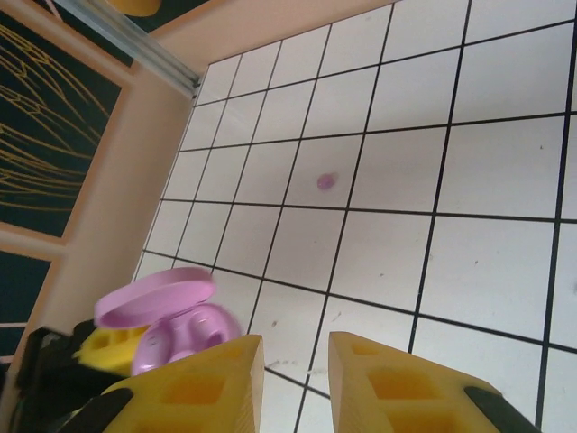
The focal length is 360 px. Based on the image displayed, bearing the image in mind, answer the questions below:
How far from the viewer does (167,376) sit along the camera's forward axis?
0.224 ft

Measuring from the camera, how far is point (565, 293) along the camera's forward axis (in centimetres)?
27.2

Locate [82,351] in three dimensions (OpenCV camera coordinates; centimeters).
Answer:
(-11.2, 7.1, 19.2)

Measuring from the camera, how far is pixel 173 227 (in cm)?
61.9

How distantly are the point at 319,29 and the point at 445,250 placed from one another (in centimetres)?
40.7

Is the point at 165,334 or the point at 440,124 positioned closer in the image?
the point at 165,334

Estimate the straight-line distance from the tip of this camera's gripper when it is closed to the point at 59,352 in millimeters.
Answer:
170

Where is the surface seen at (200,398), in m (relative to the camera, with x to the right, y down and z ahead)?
(-0.017, 0.035, 0.071)

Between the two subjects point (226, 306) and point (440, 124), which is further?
point (226, 306)

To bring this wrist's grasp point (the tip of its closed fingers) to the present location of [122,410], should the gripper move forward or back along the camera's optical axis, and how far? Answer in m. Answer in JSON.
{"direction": "back", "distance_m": 0.035}

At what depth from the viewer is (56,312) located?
2.019ft

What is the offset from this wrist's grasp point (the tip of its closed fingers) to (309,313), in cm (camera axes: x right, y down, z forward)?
(2.2, 7.1, 30.9)

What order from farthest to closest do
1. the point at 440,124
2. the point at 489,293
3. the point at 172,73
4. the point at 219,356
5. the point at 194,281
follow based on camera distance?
1. the point at 172,73
2. the point at 440,124
3. the point at 489,293
4. the point at 194,281
5. the point at 219,356

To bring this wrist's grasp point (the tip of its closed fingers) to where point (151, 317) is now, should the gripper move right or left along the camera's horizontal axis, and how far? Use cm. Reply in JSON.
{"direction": "left", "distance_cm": 7.4}

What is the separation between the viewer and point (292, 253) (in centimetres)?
44.5

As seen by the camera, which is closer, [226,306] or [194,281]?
[194,281]

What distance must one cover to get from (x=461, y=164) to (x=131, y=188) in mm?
602

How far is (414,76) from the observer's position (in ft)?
1.38

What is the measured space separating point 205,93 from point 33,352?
0.60m

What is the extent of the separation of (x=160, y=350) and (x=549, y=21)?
44.6 centimetres

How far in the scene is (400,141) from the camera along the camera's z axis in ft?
1.33

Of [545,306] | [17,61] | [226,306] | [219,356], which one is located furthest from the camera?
[17,61]

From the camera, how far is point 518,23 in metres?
0.36

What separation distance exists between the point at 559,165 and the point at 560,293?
0.11 meters

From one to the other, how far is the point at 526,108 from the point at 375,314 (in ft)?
0.80

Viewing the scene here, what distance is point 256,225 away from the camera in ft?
1.64

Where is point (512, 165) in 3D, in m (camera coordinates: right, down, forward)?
(0.207, -0.050, 0.325)
